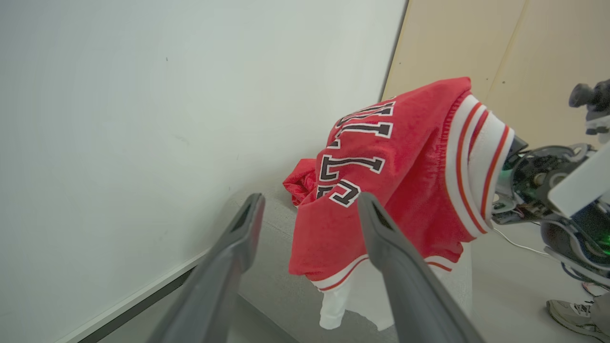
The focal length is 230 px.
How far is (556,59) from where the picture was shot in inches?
41.20

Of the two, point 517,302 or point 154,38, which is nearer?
point 154,38

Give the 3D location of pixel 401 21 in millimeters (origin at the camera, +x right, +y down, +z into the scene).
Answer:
(601, -1002, 1410)

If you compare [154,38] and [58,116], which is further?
[154,38]

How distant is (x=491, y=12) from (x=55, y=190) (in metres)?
1.817

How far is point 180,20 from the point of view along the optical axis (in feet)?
1.404

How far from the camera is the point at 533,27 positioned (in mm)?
1060

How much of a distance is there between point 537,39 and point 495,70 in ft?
0.688

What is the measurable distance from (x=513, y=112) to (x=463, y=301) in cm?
130.2

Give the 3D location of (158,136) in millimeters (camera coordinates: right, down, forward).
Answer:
(-304, -95, 477)

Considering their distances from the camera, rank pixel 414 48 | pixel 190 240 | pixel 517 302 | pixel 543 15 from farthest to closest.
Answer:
pixel 414 48 → pixel 543 15 → pixel 517 302 → pixel 190 240

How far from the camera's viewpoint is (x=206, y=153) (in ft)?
1.948

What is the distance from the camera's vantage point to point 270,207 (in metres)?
0.513

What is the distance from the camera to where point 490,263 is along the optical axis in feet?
3.172

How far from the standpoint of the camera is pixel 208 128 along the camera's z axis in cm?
57.1

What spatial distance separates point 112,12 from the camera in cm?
34.2

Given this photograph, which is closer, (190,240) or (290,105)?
(190,240)

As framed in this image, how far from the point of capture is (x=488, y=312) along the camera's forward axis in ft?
2.468

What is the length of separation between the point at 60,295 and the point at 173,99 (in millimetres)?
442

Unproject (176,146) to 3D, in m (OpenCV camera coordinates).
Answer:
(-0.289, -0.081, 0.519)

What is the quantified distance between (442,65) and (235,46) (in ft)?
4.266

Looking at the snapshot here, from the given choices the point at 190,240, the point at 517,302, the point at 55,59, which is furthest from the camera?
the point at 517,302

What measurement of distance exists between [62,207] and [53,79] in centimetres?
21.1
